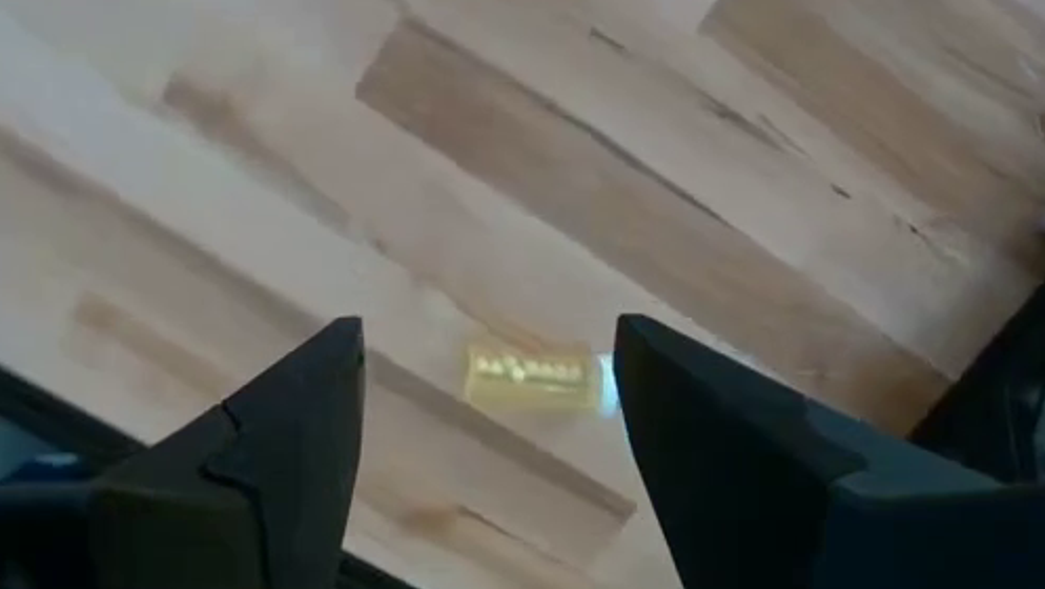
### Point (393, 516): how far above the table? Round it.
Roughly 0 centimetres.

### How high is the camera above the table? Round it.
Roughly 28 centimetres.

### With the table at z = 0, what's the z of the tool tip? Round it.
Roughly 18 centimetres.

